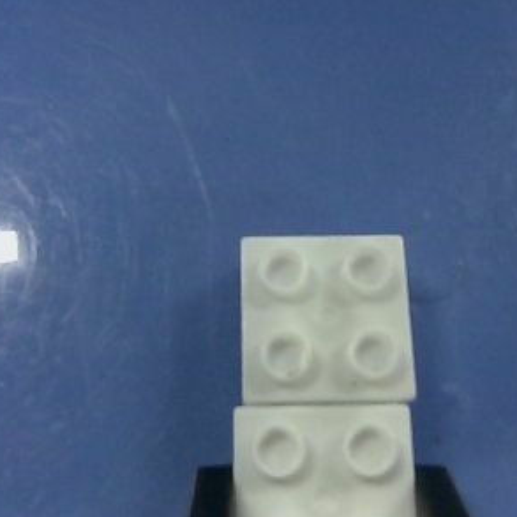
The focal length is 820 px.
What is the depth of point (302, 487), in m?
0.14
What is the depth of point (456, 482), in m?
0.16
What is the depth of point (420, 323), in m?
0.18
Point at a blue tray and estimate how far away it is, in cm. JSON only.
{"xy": [67, 46], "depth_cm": 19.9}
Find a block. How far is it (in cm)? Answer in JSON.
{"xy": [325, 311], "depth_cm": 15.5}
